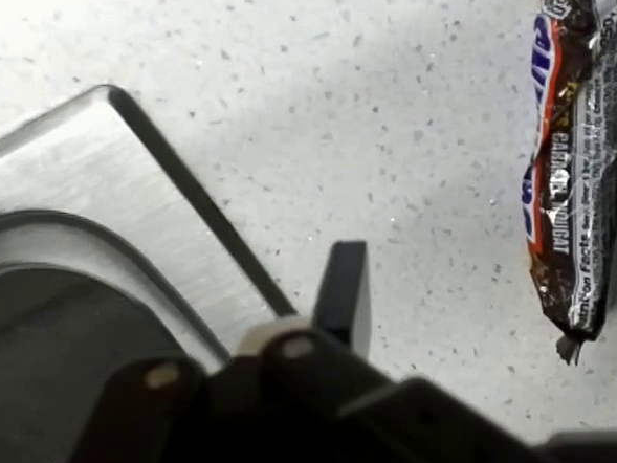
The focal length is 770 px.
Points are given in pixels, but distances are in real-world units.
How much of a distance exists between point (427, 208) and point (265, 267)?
64 millimetres

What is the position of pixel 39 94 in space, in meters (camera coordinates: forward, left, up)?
(0.278, 0.090, 0.047)

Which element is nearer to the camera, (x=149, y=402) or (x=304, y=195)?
(x=149, y=402)

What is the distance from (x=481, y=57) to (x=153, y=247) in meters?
0.135

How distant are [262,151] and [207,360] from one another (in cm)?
8.5

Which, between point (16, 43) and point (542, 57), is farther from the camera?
point (16, 43)

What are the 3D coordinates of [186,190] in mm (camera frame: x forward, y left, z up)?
(280, 42, 15)

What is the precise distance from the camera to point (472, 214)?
26.2cm

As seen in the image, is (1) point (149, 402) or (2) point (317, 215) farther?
(2) point (317, 215)

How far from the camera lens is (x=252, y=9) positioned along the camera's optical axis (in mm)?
251

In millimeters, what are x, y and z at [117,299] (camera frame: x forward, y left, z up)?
(300, 69, -24)

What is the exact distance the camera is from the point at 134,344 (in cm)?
30.8

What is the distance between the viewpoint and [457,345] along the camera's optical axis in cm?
28.2

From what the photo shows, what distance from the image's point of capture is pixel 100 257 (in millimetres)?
294

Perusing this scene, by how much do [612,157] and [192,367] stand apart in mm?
157

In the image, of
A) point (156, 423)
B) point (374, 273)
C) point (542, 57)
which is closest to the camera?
point (156, 423)

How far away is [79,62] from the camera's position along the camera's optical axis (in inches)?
10.63

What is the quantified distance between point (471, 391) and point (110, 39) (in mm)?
179

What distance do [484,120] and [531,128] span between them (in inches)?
0.63

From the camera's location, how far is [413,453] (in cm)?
8.8

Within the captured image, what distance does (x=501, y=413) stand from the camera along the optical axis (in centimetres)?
29.0

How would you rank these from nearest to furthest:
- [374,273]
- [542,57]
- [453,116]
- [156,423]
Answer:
1. [156,423]
2. [542,57]
3. [453,116]
4. [374,273]

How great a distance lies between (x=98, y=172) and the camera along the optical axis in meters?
0.280
